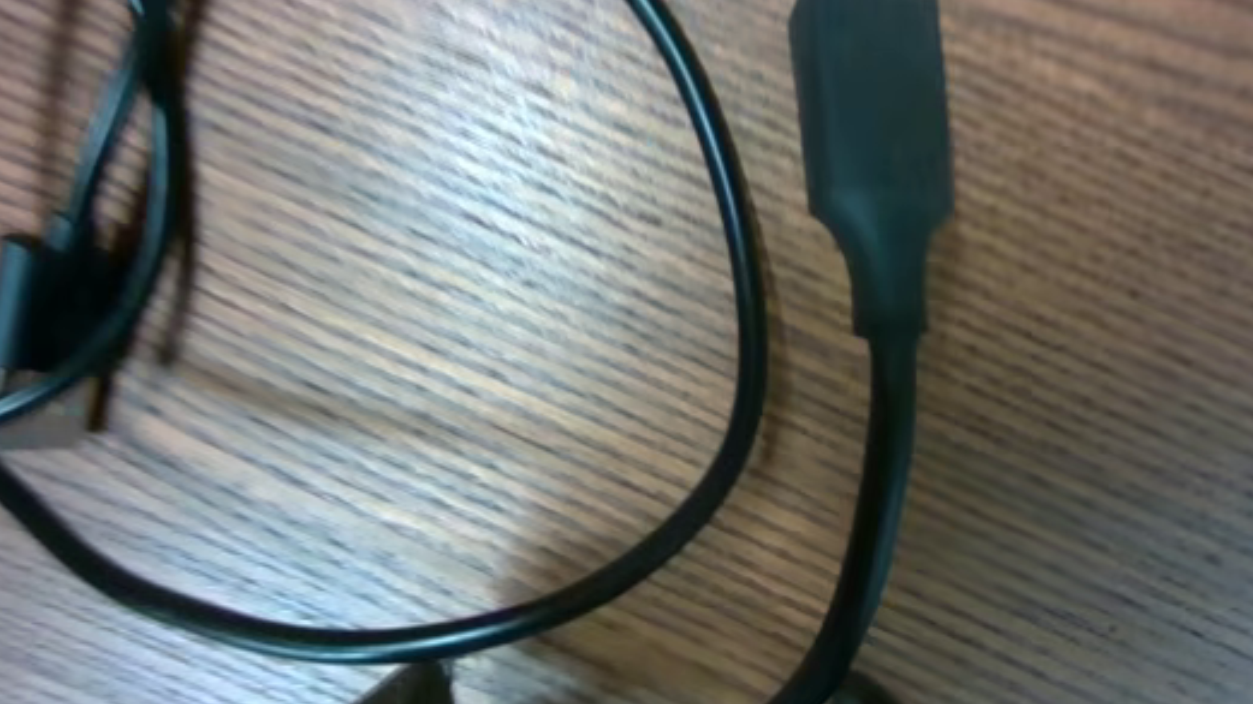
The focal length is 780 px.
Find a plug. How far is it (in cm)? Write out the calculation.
Pixel: (869, 63)
Opposite edges: (807, 170), (951, 154)
Apparent size = sqrt((951 - 807)**2 + (170 - 154)**2) = 145 px
Actual size ~ 1.6 cm
Depth = focal length * actual size / apparent size = 780 * 1.6 / 145 = 8.6 cm
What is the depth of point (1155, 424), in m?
0.099
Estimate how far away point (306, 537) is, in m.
0.115
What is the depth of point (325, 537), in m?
0.114
